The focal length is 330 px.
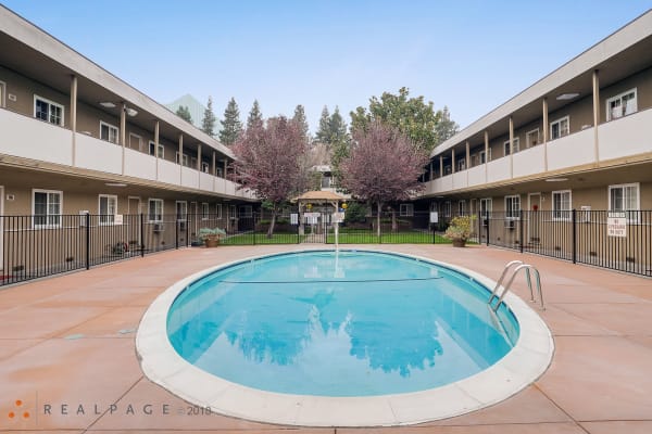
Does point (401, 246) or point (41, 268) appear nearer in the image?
point (41, 268)

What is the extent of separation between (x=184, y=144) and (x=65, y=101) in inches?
358

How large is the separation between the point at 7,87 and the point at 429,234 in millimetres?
24199

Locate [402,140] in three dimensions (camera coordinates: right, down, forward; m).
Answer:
(5.94, -5.94, 25.41)

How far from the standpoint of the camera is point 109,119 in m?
15.1

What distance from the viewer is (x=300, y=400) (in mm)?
3055

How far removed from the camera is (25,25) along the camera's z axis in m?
8.75

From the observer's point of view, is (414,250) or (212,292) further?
(414,250)

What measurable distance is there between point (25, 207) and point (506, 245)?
2157cm

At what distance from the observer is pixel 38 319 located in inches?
214

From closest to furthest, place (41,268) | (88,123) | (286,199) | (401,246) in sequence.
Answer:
(41,268)
(88,123)
(401,246)
(286,199)

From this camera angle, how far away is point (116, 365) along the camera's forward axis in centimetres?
376

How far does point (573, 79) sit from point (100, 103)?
18.3 meters

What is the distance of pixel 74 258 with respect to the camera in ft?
41.4

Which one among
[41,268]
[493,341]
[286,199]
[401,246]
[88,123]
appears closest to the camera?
[493,341]

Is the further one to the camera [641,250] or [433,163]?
[433,163]

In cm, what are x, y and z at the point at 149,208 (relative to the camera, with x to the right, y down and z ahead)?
(-962, -44, 1784)

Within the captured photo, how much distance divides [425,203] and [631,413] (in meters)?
32.1

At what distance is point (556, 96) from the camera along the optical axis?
44.8 feet

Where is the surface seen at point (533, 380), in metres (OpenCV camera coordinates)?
(2.14, 1.69, 3.39)

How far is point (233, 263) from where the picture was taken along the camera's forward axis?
1213 centimetres

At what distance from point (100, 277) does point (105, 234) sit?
570 cm

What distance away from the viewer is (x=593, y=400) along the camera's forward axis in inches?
118
